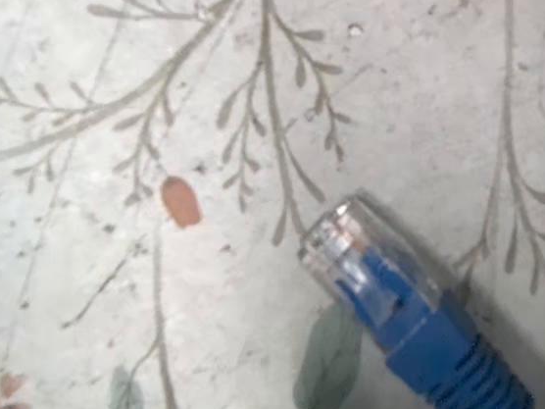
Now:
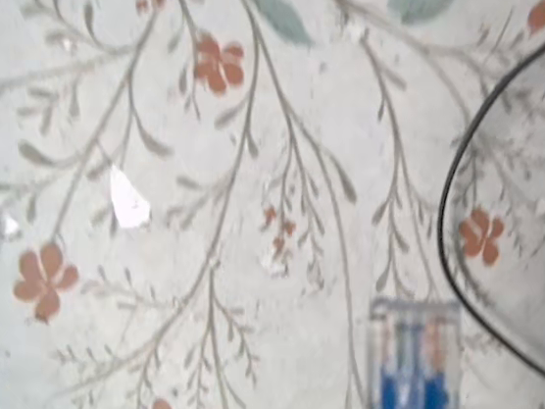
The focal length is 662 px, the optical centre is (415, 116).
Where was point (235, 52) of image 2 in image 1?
out of view
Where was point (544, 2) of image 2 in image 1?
out of view
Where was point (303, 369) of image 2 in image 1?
[424, 141]
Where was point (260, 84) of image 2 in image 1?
out of view
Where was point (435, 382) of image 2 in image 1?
moved
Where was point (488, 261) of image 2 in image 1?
out of view
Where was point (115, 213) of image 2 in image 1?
out of view
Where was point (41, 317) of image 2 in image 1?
out of view
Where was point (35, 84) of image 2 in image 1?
out of view
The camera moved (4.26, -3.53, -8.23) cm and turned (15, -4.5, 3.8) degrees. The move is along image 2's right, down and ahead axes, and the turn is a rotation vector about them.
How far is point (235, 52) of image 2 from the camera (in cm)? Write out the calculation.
In image 1: out of view, so can't triangulate
Depth by eye ≈ 19.0 cm
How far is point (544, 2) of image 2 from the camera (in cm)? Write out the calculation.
In image 1: out of view, so can't triangulate
Depth by eye ≈ 19.4 cm
